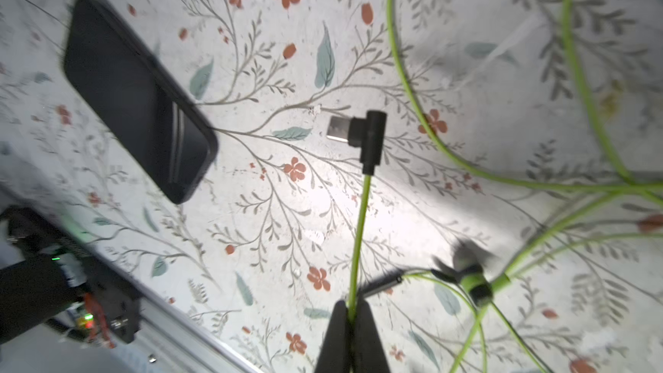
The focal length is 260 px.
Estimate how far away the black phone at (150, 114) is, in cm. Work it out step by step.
Actual span: about 14.9 cm
Edge pixels: (71, 21), (202, 176)
Apparent span = sqrt((202 - 71)^2 + (176 - 21)^2) = 203 px
Distance from the camera = focal length * actual span / apparent span = 260 * 14.9 / 203 = 19.1 cm
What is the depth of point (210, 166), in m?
0.189
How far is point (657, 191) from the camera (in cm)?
10.9
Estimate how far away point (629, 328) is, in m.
0.123
